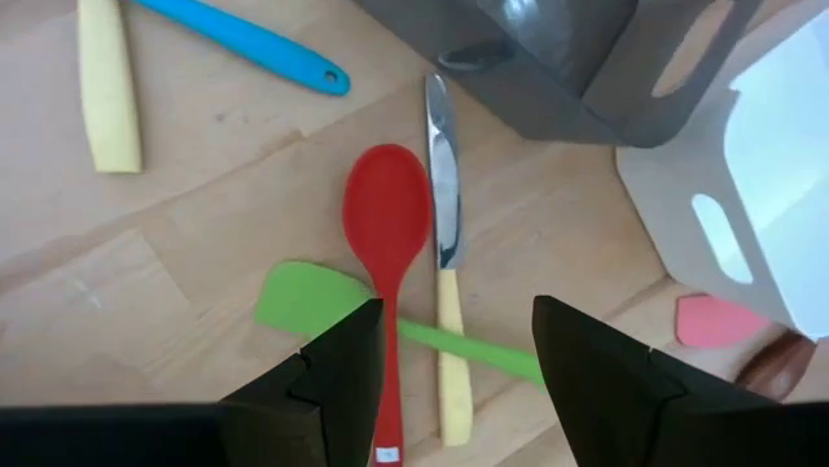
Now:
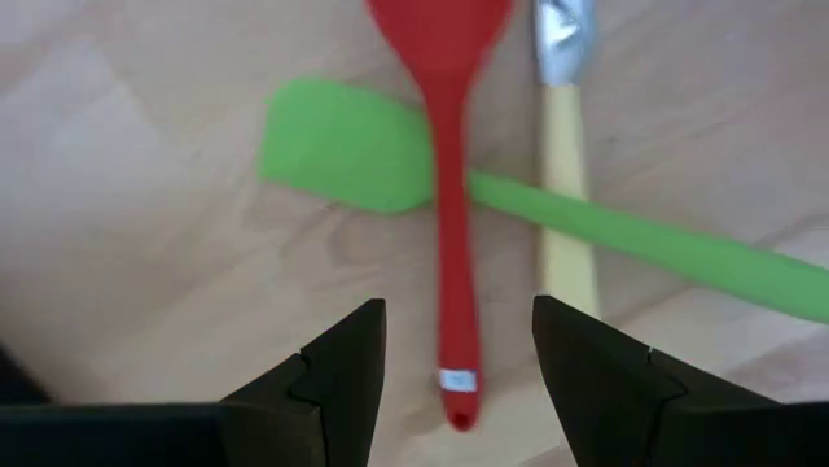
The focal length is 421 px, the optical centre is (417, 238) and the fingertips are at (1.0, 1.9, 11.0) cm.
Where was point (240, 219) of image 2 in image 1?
[234, 350]
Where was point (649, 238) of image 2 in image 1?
[496, 356]
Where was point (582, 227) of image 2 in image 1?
[463, 350]
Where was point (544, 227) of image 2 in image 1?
[440, 351]
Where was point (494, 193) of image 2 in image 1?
[412, 332]
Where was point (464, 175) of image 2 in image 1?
[396, 321]
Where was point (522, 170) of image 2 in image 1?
[427, 320]
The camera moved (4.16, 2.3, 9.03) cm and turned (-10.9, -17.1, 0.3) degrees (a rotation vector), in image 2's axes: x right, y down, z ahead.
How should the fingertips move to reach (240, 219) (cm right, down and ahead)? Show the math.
Match in image 1: (234, 350)
Lens distortion: small
Corrected for the turn = (234, 350) rotated by (10.9, 17.1, -0.3) degrees = (374, 262)
Parallax in x = 374 - 240 = 134 px
Pixels from centre = 374 - 417 = -43 px
Depth = (focal length * move right - pixels from centre * move ahead) / parallax = (421 * 4.16 - (-43) * 9.03) / 134 = (1751.36 - (-388.29)) / 134 = 2139.65 / 134 = 16.0 cm
Right of the camera = (x - centre x) * depth / focal length = (240 - 417) * 16.0 / 421 = -6.7 cm
Down from the camera = (y - centre y) * depth / focal length = (219 - 238) * 16.0 / 421 = -0.7 cm
From the fingertips = (right, down, depth) - fingertips = (-6.7, -0.7, 16.0) - (1.0, 1.9, 11.0) = (-7.7, -2.6, 5.0) cm
Is that point where the fingertips would close? no
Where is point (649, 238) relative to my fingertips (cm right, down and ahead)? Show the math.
Match in image 1: (496, 356)
Lens distortion: small
Corrected for the turn = (496, 356) rotated by (10.9, 17.1, -0.3) degrees = (633, 280)
Parallax in y = 280 - 238 = 42 px
Pixels from centre = 280 - 238 = 42 px
Depth = (focal length * move down - pixels from centre * move ahead) / parallax = (421 * 2.3 - 42 * 9.03) / 42 = (968.3 - 379.26) / 42 = 589.04 / 42 = 14.0 cm
Right of the camera = (x - centre x) * depth / focal length = (649 - 417) * 14.0 / 421 = 7.7 cm
Down from the camera = (y - centre y) * depth / focal length = (238 - 238) * 14.0 / 421 = 0.0 cm
From the fingertips = (right, down, depth) - fingertips = (7.7, 0.0, 14.0) - (1.0, 1.9, 11.0) = (6.7, -1.9, 3.0) cm
Is that point where the fingertips would close? no
